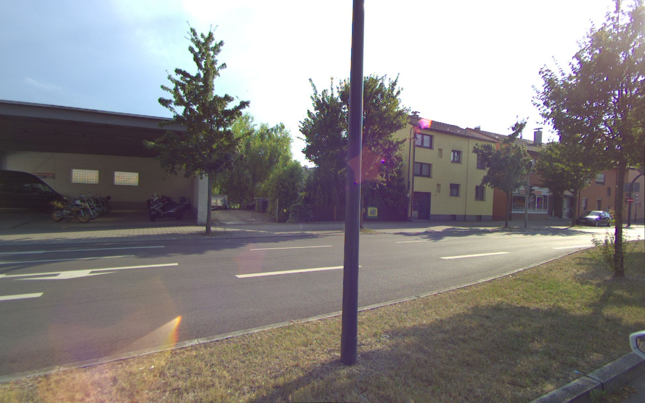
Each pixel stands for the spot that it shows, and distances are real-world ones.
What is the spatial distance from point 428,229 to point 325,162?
7.26 metres

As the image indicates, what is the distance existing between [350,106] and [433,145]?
2571 centimetres

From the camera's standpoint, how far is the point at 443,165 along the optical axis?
27500mm

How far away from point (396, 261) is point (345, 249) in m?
2.37

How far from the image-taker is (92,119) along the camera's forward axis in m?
15.0

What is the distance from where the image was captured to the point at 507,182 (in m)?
23.9

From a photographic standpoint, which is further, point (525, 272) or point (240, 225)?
point (240, 225)

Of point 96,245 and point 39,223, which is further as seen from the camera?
point 39,223

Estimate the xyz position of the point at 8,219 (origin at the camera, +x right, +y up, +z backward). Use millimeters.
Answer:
(-15613, -716, -16323)

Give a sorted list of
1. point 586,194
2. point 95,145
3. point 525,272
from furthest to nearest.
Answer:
point 586,194 → point 95,145 → point 525,272

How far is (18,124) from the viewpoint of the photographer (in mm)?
16592

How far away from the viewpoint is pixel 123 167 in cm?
3203

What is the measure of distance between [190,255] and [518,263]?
334 inches

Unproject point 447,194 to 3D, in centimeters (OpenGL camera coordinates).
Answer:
(1035, 77, -2785)

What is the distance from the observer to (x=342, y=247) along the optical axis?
11.0 meters

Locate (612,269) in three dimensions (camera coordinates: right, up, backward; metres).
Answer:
(5.73, -1.25, -6.59)

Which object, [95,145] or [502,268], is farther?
[95,145]

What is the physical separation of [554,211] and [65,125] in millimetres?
45103

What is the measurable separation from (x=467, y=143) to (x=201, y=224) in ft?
75.6

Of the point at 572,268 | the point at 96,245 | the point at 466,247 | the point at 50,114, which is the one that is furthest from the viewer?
the point at 50,114

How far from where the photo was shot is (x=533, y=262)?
7898 millimetres

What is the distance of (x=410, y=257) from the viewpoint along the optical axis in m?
9.02

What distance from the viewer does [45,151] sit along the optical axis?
1159 inches
